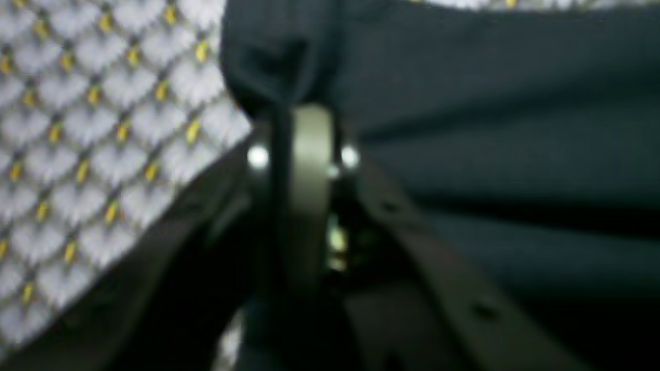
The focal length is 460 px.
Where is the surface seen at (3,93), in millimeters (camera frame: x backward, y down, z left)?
(-228, -49, 175)

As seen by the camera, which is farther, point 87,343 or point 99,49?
point 99,49

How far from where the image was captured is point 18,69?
229mm

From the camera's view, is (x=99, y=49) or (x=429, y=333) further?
(x=99, y=49)

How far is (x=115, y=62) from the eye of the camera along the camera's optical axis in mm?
219

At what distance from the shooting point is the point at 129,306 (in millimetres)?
60

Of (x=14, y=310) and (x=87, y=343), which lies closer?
(x=87, y=343)

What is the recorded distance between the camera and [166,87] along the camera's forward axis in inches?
8.33

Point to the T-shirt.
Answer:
(585,112)

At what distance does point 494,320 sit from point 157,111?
187 millimetres

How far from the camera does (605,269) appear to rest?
148 millimetres

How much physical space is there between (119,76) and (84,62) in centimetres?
2.4

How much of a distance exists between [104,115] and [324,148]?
0.533 feet

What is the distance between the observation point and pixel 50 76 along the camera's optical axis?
22.5 cm

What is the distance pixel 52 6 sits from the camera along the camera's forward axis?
231 mm

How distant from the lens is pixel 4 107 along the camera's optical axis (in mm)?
227

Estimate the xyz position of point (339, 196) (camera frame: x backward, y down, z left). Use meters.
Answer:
(-0.098, 0.002, -0.002)
